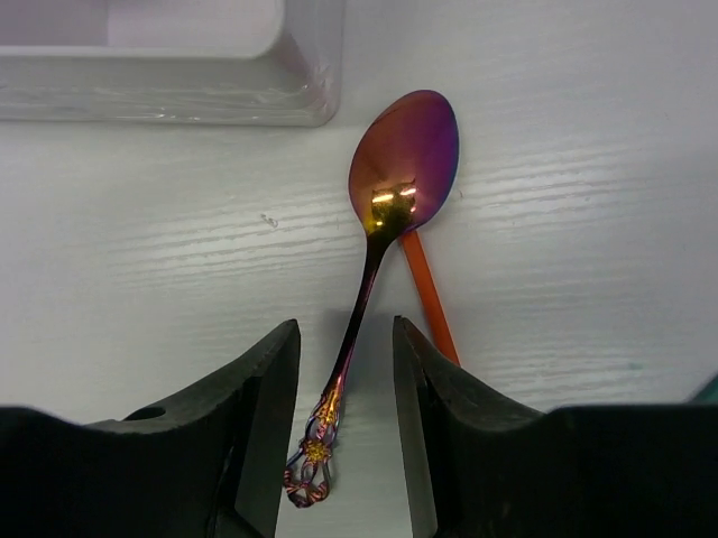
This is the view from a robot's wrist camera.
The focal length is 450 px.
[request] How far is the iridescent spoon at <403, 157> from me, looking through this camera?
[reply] ~15.1 cm
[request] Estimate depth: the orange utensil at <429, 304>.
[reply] ~15.9 cm
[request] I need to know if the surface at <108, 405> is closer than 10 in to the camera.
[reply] yes
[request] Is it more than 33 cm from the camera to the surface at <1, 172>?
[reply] no
